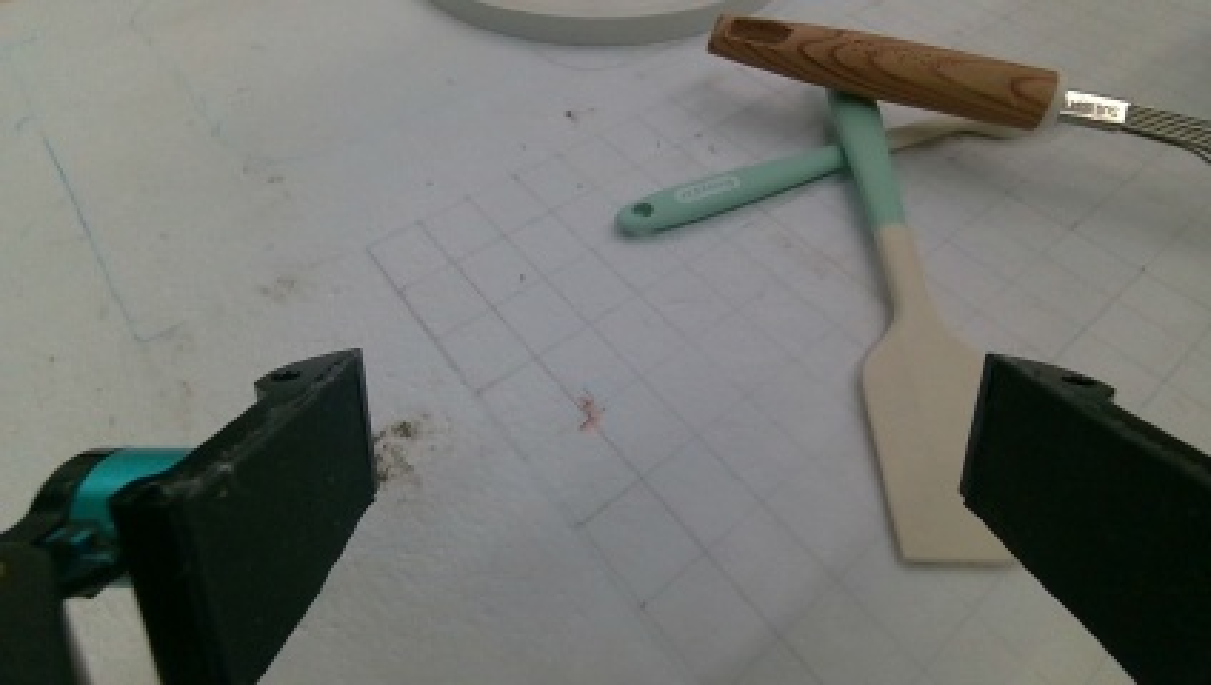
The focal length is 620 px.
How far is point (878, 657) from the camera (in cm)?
13.5
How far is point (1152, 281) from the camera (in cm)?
20.0
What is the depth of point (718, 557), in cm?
14.7
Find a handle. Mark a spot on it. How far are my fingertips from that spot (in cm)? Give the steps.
Where the fingertips would meet: pixel (658, 383), depth ≈ 11.4 cm
Handle: pixel (869, 64), depth ≈ 21.8 cm
Ahead = object depth - fingertip depth = 21.8 - 11.4 = 10.4 cm
Right of the fingertips ≈ 8.4 cm
Down from the fingertips ≈ -10.6 cm
Straight-line distance = √(ahead² + right² + down²) = √(10.4² + 8.4² + (-10.6)²) = 17.1 cm
